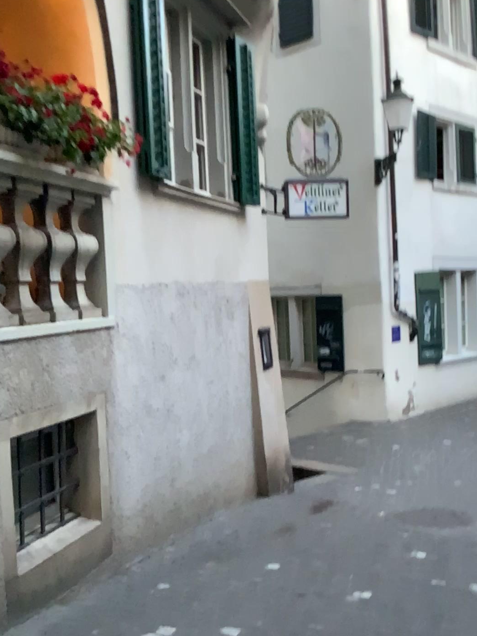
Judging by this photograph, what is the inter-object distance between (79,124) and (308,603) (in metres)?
2.89

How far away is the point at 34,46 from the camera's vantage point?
4594mm

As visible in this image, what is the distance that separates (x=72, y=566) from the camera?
4.16 metres

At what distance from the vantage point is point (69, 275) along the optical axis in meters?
4.31

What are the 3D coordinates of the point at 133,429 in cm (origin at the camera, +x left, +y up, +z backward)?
(70, -75, -488)

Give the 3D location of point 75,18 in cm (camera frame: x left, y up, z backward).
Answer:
(102, 189, -462)

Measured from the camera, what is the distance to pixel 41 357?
155 inches

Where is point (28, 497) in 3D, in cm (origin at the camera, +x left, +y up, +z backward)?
(114, -97, -396)

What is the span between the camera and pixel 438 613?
386 cm

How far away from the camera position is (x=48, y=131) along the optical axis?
3717 mm

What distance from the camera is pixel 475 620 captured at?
377 cm

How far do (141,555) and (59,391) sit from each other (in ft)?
4.58

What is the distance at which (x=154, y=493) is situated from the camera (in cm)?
501

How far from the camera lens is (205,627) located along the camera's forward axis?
361cm
